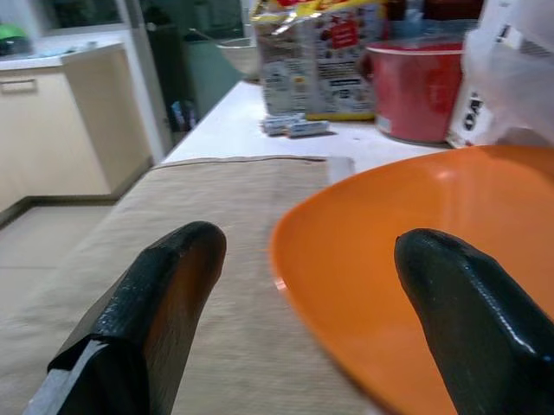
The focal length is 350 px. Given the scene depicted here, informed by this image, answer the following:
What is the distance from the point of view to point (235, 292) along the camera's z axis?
0.18 metres

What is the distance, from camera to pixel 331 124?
410 millimetres

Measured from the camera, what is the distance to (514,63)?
195 millimetres

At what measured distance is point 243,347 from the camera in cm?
15.0

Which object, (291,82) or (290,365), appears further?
(291,82)

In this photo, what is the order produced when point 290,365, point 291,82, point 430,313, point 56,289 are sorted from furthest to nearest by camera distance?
point 291,82 > point 56,289 > point 290,365 > point 430,313

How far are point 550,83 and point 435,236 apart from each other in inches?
7.05

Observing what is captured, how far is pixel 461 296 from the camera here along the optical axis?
2.81 inches

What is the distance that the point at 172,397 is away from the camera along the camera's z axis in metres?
0.07

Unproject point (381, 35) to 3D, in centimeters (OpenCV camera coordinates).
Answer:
(10.7, -18.2, 36.4)

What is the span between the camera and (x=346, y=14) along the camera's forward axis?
353 millimetres

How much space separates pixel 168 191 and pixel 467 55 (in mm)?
234

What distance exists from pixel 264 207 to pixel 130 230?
0.09m

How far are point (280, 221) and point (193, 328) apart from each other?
120 millimetres

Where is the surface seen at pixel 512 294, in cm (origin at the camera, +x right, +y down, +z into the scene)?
(4.3, 1.7, 6.4)

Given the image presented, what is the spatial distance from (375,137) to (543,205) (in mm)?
175

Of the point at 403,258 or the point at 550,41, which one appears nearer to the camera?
the point at 403,258

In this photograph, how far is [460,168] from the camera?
26.3cm

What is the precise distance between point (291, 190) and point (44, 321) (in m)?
0.18

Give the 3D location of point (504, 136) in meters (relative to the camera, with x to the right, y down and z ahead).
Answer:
(0.165, -0.052, 0.253)

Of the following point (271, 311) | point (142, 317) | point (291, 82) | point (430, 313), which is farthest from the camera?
point (291, 82)

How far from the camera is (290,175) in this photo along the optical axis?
295 mm

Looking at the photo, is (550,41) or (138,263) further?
(550,41)
